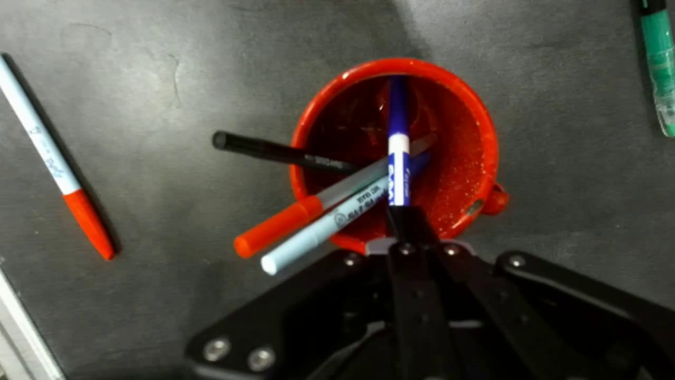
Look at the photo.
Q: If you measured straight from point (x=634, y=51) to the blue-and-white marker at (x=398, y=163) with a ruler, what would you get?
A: approx. 17.2 centimeters
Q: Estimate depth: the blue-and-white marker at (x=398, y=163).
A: approx. 17.6 centimeters
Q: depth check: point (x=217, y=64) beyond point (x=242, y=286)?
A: no
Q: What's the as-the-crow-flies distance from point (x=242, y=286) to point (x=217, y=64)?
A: approx. 15.6 centimeters
